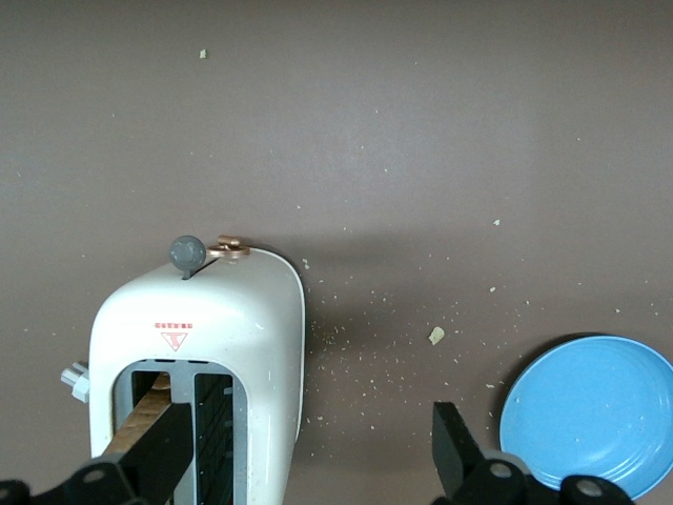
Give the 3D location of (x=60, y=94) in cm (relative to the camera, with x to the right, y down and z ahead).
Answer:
(-26.9, -15.7, 38.8)

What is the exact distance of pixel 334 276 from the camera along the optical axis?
1.376ft

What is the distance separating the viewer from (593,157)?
404mm

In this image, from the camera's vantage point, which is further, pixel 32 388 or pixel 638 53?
pixel 32 388

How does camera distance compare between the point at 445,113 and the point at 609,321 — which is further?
the point at 609,321

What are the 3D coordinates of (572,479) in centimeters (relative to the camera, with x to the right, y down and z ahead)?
(5.7, 5.5, 10.0)

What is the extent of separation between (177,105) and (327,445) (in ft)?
1.27

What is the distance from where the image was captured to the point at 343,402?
0.44m

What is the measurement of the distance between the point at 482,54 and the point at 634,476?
477 mm

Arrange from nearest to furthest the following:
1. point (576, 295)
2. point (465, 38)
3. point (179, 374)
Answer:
point (179, 374), point (465, 38), point (576, 295)

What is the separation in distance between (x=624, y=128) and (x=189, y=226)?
0.44 meters

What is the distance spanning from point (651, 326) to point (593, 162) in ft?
0.62

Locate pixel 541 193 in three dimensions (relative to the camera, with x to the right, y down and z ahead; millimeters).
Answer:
(203, -64, 409)

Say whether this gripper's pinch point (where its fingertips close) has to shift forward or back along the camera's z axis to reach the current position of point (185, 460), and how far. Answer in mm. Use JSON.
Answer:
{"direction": "back", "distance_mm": 21}

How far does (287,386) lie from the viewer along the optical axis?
29.9cm

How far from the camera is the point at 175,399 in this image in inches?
10.62

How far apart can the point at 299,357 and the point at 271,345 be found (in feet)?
0.40

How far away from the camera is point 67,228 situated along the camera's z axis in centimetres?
40.9

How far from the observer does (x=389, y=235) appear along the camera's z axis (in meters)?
0.41

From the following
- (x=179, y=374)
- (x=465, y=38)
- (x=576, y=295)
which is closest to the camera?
(x=179, y=374)

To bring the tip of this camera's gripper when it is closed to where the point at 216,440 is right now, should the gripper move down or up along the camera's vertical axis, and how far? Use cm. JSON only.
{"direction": "down", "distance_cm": 7.7}

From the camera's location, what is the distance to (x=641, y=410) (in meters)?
0.44

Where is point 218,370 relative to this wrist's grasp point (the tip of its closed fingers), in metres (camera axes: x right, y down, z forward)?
(-0.069, 0.012, 0.101)

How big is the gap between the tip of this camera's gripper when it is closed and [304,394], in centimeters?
28.9

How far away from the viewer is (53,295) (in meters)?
0.42

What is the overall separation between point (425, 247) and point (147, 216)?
0.926 feet

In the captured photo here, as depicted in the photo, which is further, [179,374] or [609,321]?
[609,321]
